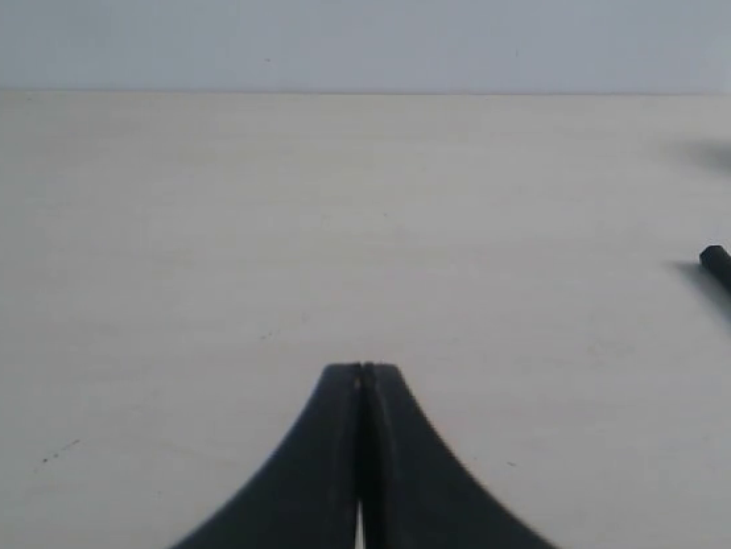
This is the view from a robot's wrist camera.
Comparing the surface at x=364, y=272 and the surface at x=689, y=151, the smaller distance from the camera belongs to the surface at x=364, y=272.
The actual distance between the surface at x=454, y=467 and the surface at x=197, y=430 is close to 10.5 inches.
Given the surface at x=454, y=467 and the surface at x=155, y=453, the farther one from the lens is the surface at x=155, y=453.
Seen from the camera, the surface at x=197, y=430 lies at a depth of 12.9 inches.
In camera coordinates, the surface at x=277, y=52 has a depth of 24.9 inches.
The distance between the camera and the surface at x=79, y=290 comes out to 16.0 inches.
